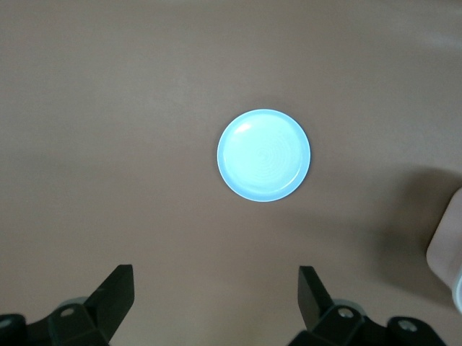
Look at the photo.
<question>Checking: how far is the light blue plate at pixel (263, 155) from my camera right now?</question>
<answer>About 57.3 centimetres.</answer>
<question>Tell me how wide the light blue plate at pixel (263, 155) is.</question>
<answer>About 18.5 centimetres.</answer>
